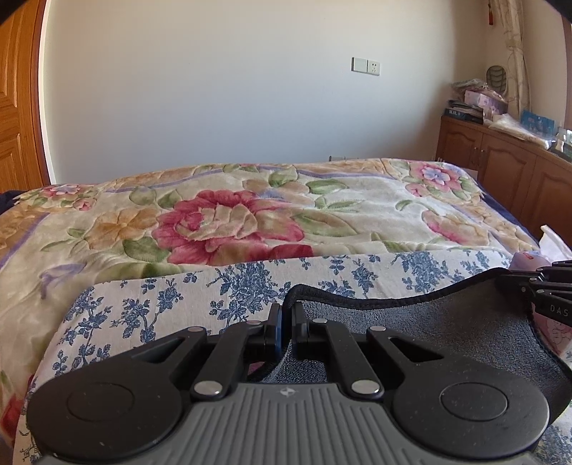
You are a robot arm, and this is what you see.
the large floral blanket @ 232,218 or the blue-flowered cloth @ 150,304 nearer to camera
the blue-flowered cloth
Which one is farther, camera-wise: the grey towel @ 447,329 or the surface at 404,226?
the surface at 404,226
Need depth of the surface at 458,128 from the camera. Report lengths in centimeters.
124.4 centimeters
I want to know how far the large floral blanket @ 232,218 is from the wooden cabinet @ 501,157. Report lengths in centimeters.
134.2 centimeters
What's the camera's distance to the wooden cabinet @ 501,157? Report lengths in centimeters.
97.2 centimeters
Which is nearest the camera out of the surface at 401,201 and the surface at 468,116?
the surface at 401,201
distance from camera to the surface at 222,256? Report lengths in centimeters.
36.8 centimeters
